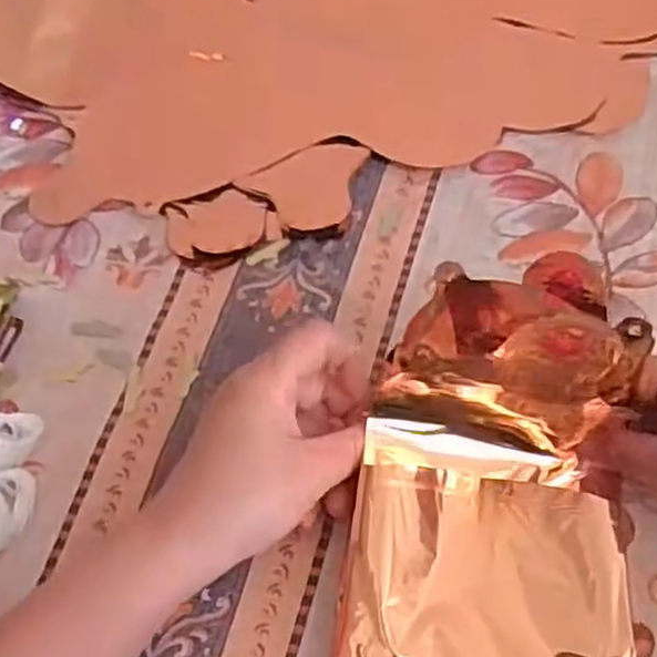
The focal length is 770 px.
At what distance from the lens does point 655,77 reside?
0.519 metres

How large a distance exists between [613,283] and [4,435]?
0.330m

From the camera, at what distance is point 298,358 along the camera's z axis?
1.114ft

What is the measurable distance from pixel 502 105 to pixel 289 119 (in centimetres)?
13.4

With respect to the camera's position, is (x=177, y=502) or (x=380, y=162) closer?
(x=177, y=502)

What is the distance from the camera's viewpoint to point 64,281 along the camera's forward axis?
1.506ft

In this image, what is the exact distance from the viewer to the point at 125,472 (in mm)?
391

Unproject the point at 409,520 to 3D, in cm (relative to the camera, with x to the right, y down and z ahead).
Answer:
(3.7, 8.6, 33.6)

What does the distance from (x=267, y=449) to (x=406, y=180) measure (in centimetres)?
22.5

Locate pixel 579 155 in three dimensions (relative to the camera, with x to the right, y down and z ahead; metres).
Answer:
(0.154, -0.101, 0.487)

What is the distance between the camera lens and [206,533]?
0.311 m

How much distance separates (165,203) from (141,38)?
0.144 meters

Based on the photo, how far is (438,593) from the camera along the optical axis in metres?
0.324

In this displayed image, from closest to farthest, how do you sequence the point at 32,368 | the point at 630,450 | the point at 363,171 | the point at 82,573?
the point at 82,573
the point at 630,450
the point at 32,368
the point at 363,171

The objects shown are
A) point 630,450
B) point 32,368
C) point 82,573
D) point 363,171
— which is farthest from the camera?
point 363,171

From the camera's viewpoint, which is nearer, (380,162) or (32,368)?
(32,368)

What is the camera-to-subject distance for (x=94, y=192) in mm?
494

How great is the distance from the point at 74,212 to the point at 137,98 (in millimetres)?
94

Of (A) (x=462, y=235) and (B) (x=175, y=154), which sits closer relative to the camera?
(A) (x=462, y=235)

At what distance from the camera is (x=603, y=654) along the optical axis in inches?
11.98

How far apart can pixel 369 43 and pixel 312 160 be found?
0.108m

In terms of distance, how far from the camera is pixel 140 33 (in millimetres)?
568

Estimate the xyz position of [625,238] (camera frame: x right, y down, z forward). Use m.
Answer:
(0.171, -0.049, 0.449)
